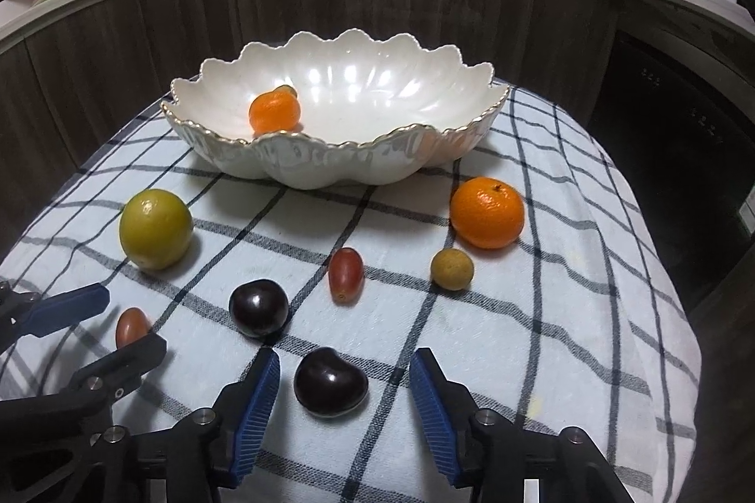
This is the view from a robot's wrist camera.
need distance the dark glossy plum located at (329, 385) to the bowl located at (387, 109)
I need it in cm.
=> 27.0
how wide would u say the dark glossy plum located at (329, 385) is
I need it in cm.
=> 2.7
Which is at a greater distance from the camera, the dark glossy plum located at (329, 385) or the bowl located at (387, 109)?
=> bowl
